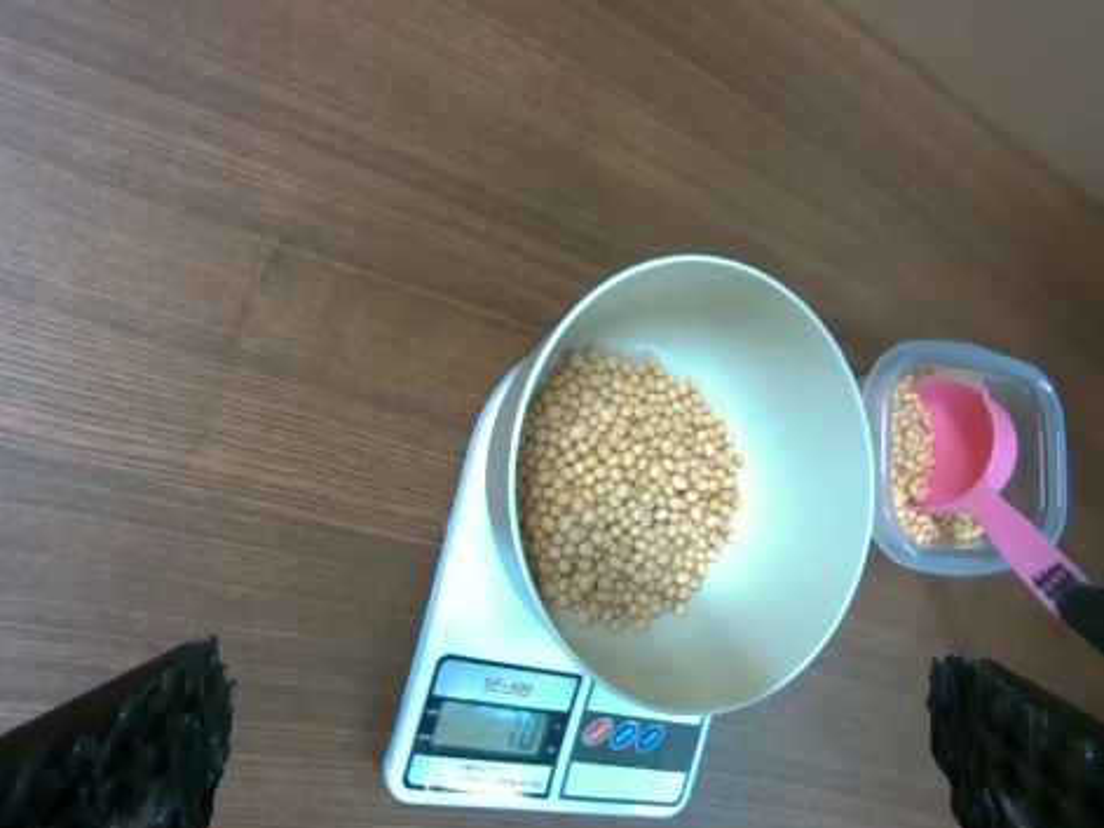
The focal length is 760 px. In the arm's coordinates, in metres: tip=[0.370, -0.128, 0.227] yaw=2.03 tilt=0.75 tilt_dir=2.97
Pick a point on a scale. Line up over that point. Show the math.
Scale: at (516, 737)
Going straight down, the gripper lands at: (308, 571)
Gap right in the image ≈ 0.087 m
Gap up in the image ≈ -0.071 m
Image right, in the arm's axes = (cos(yaw), sin(yaw)) = (cos(2.03), sin(2.03)) = (-0.443, 0.896)
Image up, in the arm's axes = (-sin(yaw), cos(yaw)) = (-0.896, -0.443)
Move = gap right × image right + gap up × image up = 0.087 × (-0.443, 0.896) + (-0.071) × (-0.896, -0.443) = (0.025, 0.109) m
Target = tip + move = (0.370, -0.128) + (0.025, 0.109) = (0.395, -0.019) m
Distance to move = √(0.025² + 0.109²) = 0.112 m
Lined up already (within 0.02 m)? 0.112 ≥ 0.02, so no
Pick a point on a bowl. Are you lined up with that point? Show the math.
Bowl: at (687, 308)
Going straight down, the gripper lands at: (308, 571)
Gap right in the image ≈ 0.132 m
Gap up in the image ≈ 0.109 m
Image right, in the arm's axes = (cos(yaw), sin(yaw)) = (cos(2.03), sin(2.03)) = (-0.443, 0.896)
Image up, in the arm's axes = (-sin(yaw), cos(yaw)) = (-0.896, -0.443)
Move = gap right × image right + gap up × image up = 0.132 × (-0.443, 0.896) + 0.109 × (-0.896, -0.443) = (-0.156, 0.070) m
Target = tip + move = (0.370, -0.128) + (-0.156, 0.070) = (0.214, -0.058) m
Distance to move = √((-0.156)² + 0.070²) = 0.171 m
Lined up (within 0.02 m)? 0.171 ≥ 0.02, so no
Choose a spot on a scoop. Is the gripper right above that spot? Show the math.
Scoop: at (976, 453)
Going straight down, the gripper lands at: (308, 571)
Gap right in the image ≈ 0.311 m
Gap up in the image ≈ 0.057 m
Image right, in the arm's axes = (cos(yaw), sin(yaw)) = (cos(2.03), sin(2.03)) = (-0.443, 0.896)
Image up, in the arm's axes = (-sin(yaw), cos(yaw)) = (-0.896, -0.443)
Move = gap right × image right + gap up × image up = 0.311 × (-0.443, 0.896) + 0.057 × (-0.896, -0.443) = (-0.189, 0.253) m
Target = tip + move = (0.370, -0.128) + (-0.189, 0.253) = (0.181, 0.125) m
Distance to move = √((-0.189)² + 0.253²) = 0.316 m
Lined up (within 0.02 m)? 0.316 ≥ 0.02, so no
